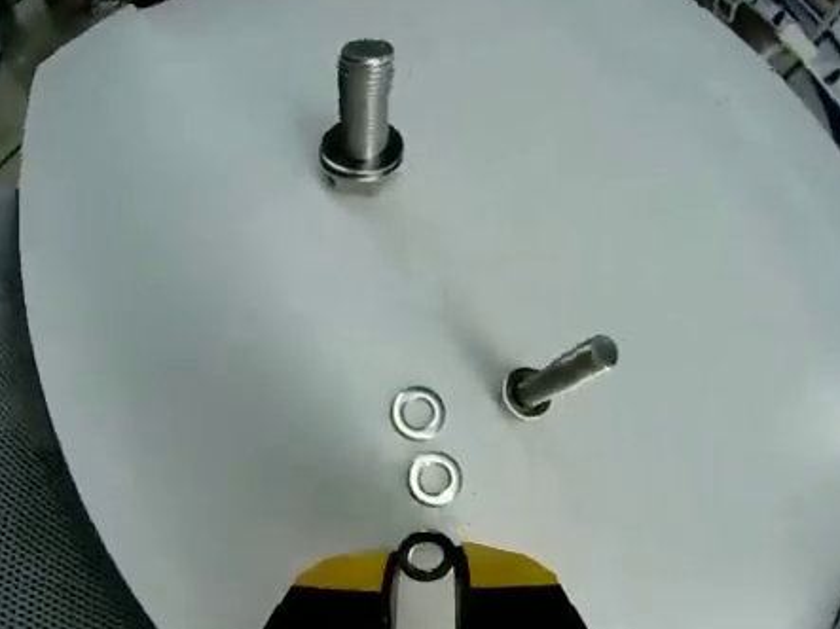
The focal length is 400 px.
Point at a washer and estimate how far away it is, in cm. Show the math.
Position in the image: (414, 395)
Edge pixels: (391, 413), (444, 413)
Span in the image = 444 - 391 = 53 px
Physical span ≈ 1.9 cm
Depth = focal length × physical span / span in the image = 400 × 1.9 / 53 = 14.3 cm
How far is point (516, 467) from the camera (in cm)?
14.0
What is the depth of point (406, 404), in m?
0.14
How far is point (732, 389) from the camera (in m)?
0.16
